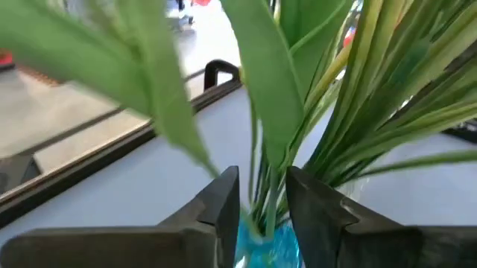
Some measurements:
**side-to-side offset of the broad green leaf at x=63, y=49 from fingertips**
From here, 5.6 centimetres left.

